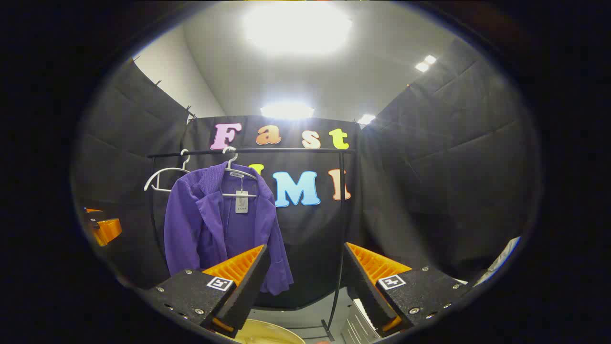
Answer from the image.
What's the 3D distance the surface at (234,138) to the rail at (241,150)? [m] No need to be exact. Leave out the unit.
0.86

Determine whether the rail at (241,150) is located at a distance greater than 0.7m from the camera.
no

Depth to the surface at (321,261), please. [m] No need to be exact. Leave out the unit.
1.02

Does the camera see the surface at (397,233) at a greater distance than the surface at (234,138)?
no

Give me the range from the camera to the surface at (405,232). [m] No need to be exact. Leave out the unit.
0.72

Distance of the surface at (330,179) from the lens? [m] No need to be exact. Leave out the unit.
1.23

